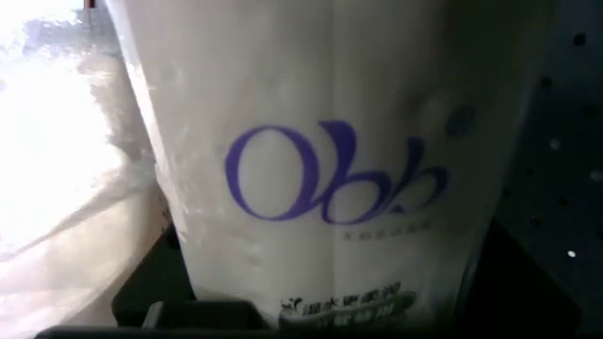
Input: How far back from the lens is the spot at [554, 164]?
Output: 19.1 centimeters
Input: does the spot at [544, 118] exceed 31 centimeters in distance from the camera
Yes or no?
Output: No
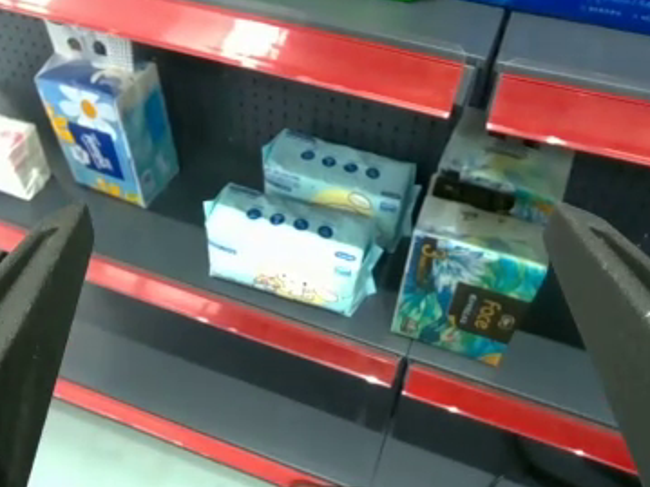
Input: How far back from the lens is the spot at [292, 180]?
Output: 77.2 centimeters
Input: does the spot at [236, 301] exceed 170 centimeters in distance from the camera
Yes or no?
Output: No
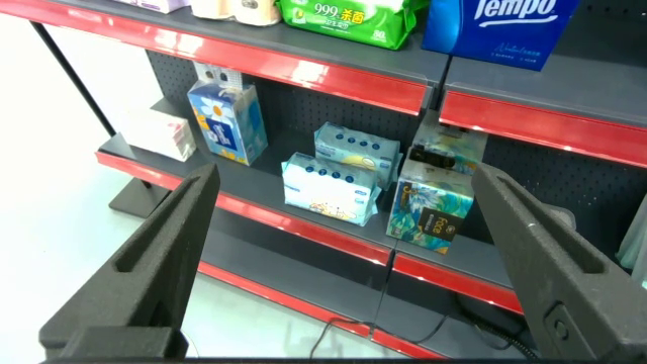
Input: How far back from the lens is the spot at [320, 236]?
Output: 74.1 centimeters
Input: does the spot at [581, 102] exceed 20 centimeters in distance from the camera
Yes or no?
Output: Yes
